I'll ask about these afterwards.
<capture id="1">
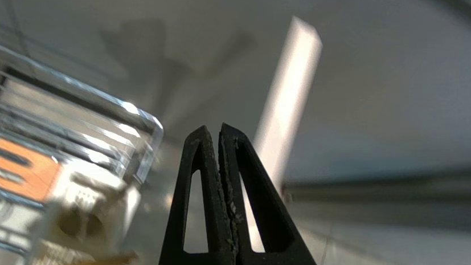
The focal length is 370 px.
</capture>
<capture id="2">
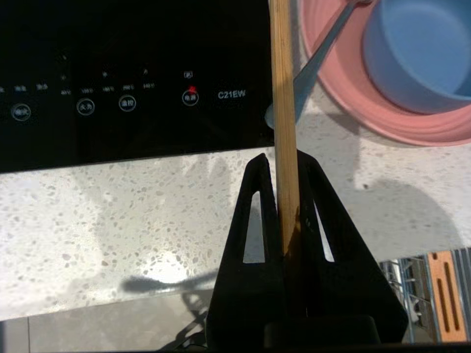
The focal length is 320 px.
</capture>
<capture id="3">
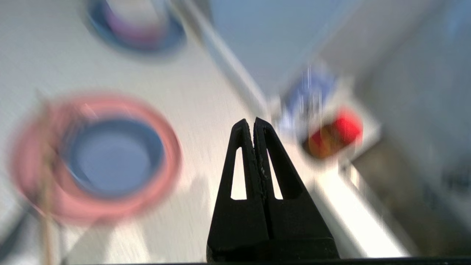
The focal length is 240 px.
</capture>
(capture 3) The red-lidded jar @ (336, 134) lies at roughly 0.467 metres from the camera.
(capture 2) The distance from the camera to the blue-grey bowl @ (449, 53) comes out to 0.239 metres.
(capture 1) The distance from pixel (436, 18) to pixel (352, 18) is 0.060 metres.
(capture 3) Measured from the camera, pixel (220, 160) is 0.426 metres away.
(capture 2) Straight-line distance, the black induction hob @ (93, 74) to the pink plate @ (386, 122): 0.224 metres.
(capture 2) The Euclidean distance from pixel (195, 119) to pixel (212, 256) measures 0.103 metres.
